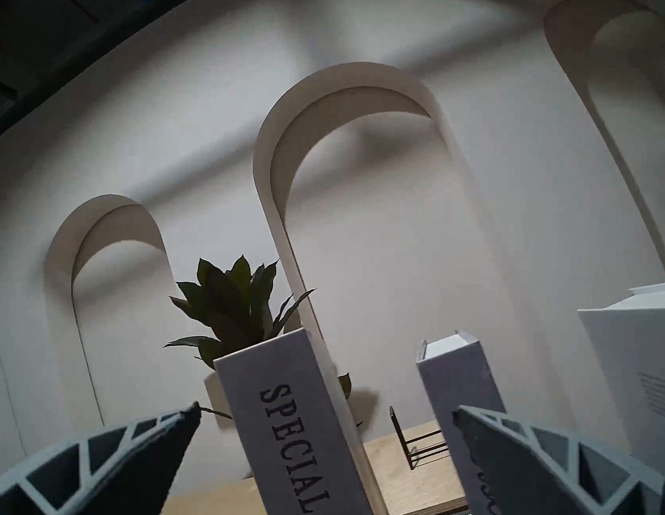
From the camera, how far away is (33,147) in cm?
200.2

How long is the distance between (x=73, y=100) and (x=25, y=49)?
233.0 centimetres

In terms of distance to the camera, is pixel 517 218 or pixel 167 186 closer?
pixel 517 218

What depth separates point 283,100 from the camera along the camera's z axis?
66.32 inches

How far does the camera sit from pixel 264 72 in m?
1.700

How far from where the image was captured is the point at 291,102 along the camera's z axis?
5.653 ft

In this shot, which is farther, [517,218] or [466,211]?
[466,211]

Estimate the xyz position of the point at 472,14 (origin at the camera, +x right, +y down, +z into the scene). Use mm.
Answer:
(565, -1001, 1519)

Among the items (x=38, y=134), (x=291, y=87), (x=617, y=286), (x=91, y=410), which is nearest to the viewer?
(x=617, y=286)

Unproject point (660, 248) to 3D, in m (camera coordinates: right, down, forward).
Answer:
(1.300, -0.059, 1.361)

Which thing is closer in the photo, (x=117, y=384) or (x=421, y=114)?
(x=421, y=114)

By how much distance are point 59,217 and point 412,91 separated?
180.9 centimetres

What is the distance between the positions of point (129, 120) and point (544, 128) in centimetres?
184.1

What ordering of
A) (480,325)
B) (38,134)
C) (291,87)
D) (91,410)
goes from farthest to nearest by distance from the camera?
(38,134) > (91,410) > (291,87) > (480,325)

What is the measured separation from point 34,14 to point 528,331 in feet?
15.001

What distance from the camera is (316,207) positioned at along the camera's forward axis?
5.711 feet

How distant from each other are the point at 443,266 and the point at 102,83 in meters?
1.964

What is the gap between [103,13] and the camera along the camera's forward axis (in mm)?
3377

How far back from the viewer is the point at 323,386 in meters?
0.152

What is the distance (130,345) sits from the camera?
1852 millimetres

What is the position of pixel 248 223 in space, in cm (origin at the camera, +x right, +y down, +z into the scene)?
(-34.5, -14.5, 159.3)

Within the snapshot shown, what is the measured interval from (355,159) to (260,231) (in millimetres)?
535

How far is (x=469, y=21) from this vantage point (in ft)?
4.973
